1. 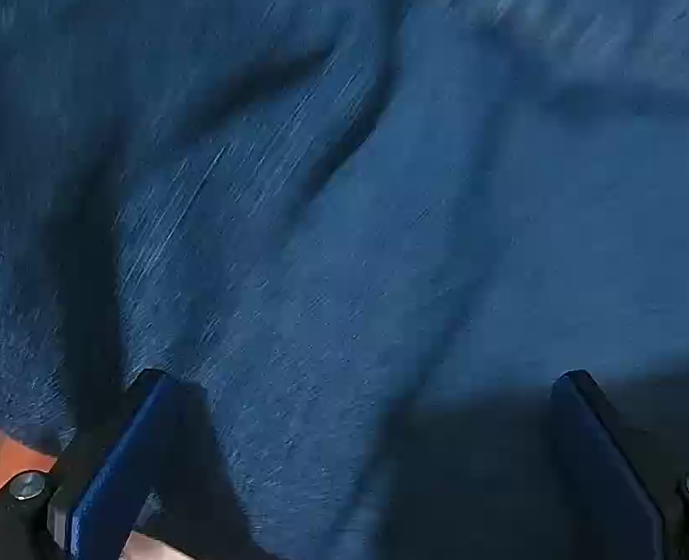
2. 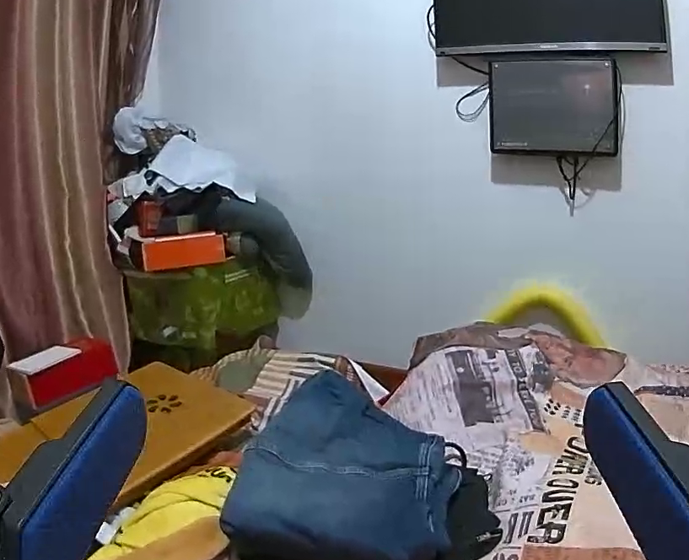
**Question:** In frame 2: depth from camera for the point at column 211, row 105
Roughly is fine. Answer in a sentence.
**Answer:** Relative to the camera, the point at column 211, row 105 sits at a depth of 202 cm.

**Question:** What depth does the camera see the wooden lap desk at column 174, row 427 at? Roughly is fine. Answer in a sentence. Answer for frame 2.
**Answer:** Relative to the camera, the wooden lap desk at column 174, row 427 sits at a depth of 91 cm.

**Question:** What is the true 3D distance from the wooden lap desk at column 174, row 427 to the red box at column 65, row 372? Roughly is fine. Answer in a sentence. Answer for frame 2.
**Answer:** Measured in 3D, the distance from the wooden lap desk at column 174, row 427 to the red box at column 65, row 372 is 43 cm.

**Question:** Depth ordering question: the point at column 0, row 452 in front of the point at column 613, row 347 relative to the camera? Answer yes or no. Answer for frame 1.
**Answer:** no

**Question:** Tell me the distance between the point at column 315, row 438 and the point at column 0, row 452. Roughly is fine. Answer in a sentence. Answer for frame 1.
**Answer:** From the point at column 315, row 438 to the point at column 0, row 452 it is 28 cm.

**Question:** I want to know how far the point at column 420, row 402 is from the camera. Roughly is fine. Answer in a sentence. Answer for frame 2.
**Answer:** The point at column 420, row 402 appears at a camera distance of 81 cm.

